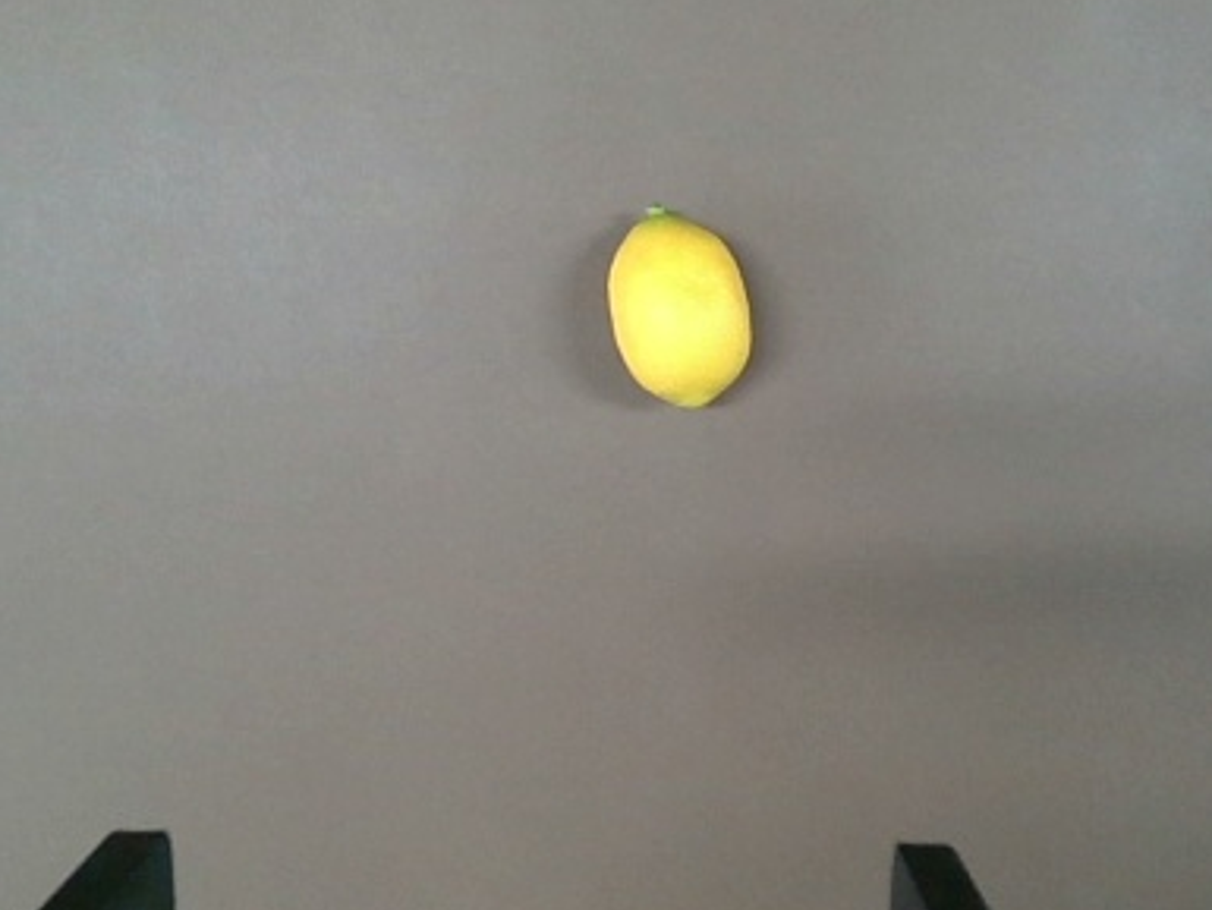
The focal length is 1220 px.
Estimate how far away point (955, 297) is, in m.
0.597
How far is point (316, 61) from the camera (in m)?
0.580
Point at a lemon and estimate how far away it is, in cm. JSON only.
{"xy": [675, 278], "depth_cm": 53.9}
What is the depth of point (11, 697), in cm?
61.4
